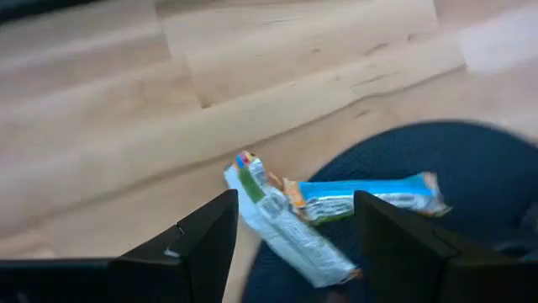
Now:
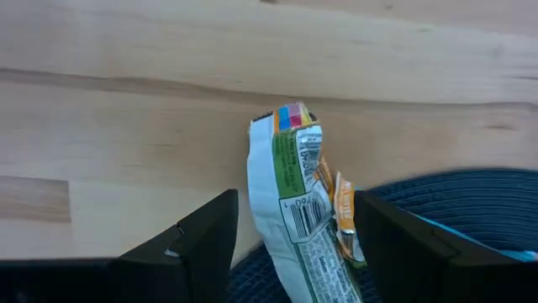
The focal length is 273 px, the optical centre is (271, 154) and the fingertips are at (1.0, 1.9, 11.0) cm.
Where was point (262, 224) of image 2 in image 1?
[252, 222]
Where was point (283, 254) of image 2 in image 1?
[271, 234]
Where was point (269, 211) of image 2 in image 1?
[252, 213]
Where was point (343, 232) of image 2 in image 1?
[298, 208]
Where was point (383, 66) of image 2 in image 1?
[280, 111]
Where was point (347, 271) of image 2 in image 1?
[312, 229]
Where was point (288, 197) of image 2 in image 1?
[258, 201]
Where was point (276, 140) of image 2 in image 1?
[240, 175]
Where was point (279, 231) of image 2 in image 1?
[262, 222]
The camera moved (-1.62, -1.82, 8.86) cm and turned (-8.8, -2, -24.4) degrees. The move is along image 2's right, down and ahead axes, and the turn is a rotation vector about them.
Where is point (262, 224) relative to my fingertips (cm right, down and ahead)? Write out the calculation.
Same point in image 1: (252, 222)
Lens distortion: small
Without the rotation = (252, 222) rotated by (8.8, 2, 24.4) degrees = (245, 168)
Disparity in y = 168 − 224 = -56 px
Pixels from centre = 168 − 154 = 14 px
Depth = (focal length × move down − pixels from centre × move ahead) / disparity = (273 × (-1.82) − 14 × 8.86) / (-56) = (-496.86 − 124.04) / (-56) = -620.9 / (-56) = 11.1 cm
Right of the camera = (x − centre x) × depth / focal length = (262 − 271) × 11.1 / 273 = -0.4 cm
Down from the camera = (y − centre y) × depth / focal length = (224 − 154) × 11.1 / 273 = 2.8 cm
From the fingertips = (right, down, depth) − fingertips = (-0.4, 2.8, 11.1) − (1.0, 1.9, 11.0) = (-1.4, 0.9, 0.1) cm
Is that point where the fingertips would close? yes
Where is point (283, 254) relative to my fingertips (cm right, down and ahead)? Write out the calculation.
Same point in image 1: (271, 234)
Lens distortion: small
Without the rotation = (271, 234) rotated by (8.8, 2, 24.4) degrees = (257, 186)
Disparity in y = 186 − 254 = -68 px
Pixels from centre = 186 − 154 = 32 px
Depth = (focal length × move down − pixels from centre × move ahead) / disparity = (273 × (-1.82) − 32 × 8.86) / (-68) = (-496.86 − 283.52) / (-68) = -780.38 / (-68) = 11.5 cm
Right of the camera = (x − centre x) × depth / focal length = (283 − 271) × 11.5 / 273 = 0.5 cm
Down from the camera = (y − centre y) × depth / focal length = (254 − 154) × 11.5 / 273 = 4.2 cm
From the fingertips = (right, down, depth) − fingertips = (0.5, 4.2, 11.5) − (1.0, 1.9, 11.0) = (-0.5, 2.3, 0.5) cm
Is that point where the fingertips would close? no
